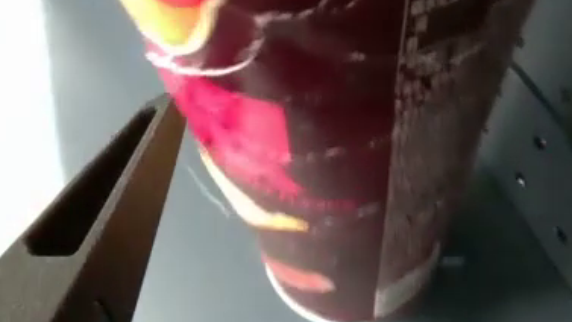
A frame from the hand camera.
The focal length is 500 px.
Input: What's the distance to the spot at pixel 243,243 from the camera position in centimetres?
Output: 21.1 cm
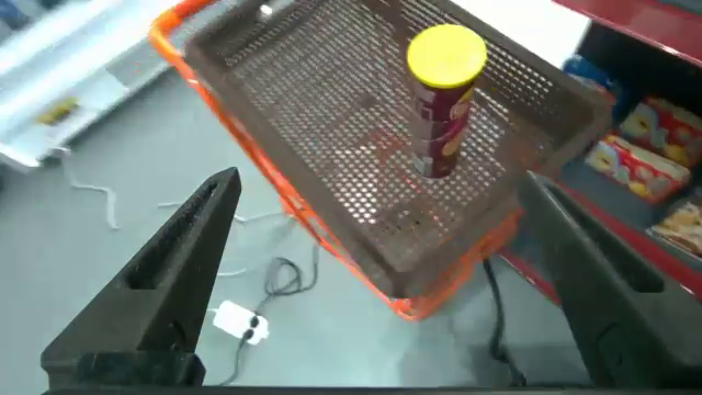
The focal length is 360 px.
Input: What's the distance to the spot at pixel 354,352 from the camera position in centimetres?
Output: 107.6 cm
